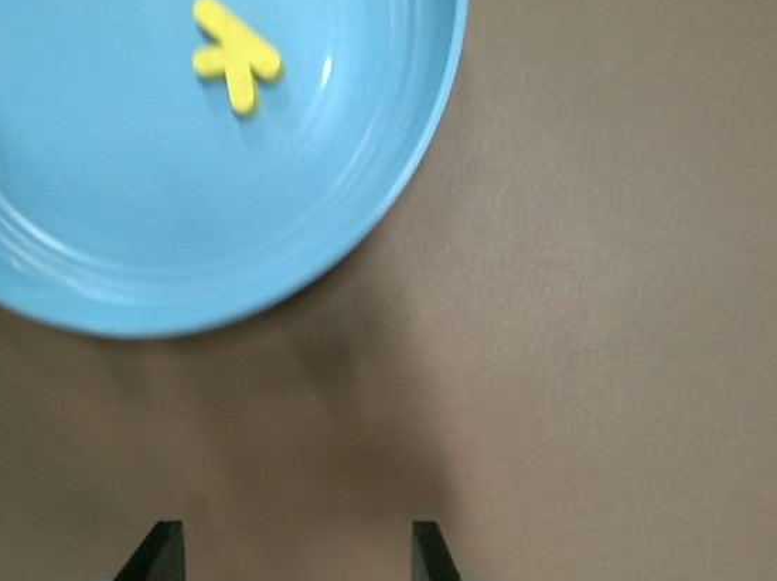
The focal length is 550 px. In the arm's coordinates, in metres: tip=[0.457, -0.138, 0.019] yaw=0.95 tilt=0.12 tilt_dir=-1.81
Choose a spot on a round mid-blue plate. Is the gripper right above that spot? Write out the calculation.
Round mid-blue plate: at (58, 156)
Spot straight below the gripper: (311, 502)
Error right in the image ≈ -0.083 m
Error up in the image ≈ 0.121 m
Image right, in the arm's axes = (cos(yaw), sin(yaw)) = (cos(0.95), sin(0.95)) = (0.582, 0.813)
Image up, in the arm's axes = (-sin(yaw), cos(yaw)) = (-0.813, 0.582)
Move = error right × image right + error up × image up = -0.083 × (0.582, 0.813) + 0.121 × (-0.813, 0.582) = (-0.147, 0.003) m
Goal = tip + move = (0.457, -0.138) + (-0.147, 0.003) = (0.310, -0.135) m
Distance to move = √((-0.147)² + 0.003²) = 0.147 m
Lined up (within 0.02 m)? 0.147 ≥ 0.02, so no
